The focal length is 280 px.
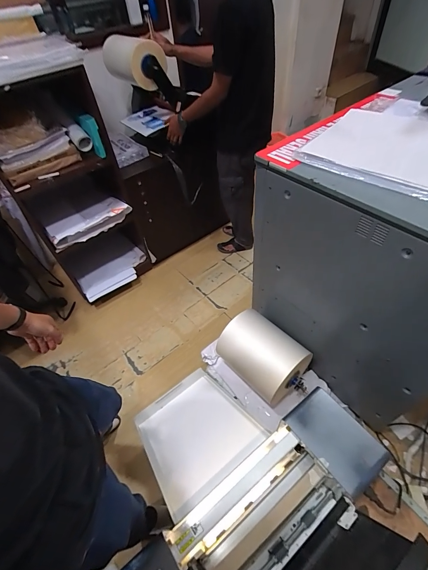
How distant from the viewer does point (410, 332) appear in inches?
31.75

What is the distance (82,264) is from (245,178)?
128.7 centimetres

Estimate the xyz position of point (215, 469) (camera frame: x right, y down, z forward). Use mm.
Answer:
(3, 567, 872)

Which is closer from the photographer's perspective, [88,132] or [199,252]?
[88,132]

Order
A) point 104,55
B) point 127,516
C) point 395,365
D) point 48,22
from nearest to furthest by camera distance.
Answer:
point 127,516 < point 395,365 < point 104,55 < point 48,22

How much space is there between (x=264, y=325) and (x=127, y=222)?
1.120 m

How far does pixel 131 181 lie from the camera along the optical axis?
5.420ft

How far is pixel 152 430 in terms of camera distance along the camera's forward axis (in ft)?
3.854

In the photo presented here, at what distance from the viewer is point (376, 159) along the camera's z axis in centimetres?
90.7

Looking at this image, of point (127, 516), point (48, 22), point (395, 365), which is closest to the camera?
point (127, 516)

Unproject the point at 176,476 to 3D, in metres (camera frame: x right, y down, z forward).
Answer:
(-0.120, 0.610, 0.904)

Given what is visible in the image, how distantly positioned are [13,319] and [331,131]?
101.2 cm

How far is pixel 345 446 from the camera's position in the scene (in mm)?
661

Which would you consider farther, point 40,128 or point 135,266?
point 135,266

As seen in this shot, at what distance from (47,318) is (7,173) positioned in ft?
3.096

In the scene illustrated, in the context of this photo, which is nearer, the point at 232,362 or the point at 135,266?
the point at 232,362

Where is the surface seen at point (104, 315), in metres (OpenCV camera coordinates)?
(-0.727, 0.204, 1.882)

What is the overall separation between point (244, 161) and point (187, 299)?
0.898 m

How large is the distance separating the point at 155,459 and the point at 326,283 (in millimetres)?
859

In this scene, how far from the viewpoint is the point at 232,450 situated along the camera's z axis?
2.974 feet

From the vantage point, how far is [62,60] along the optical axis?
1.108 m

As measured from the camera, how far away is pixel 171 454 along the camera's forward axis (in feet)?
3.379

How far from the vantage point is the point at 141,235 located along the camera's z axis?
6.312 feet
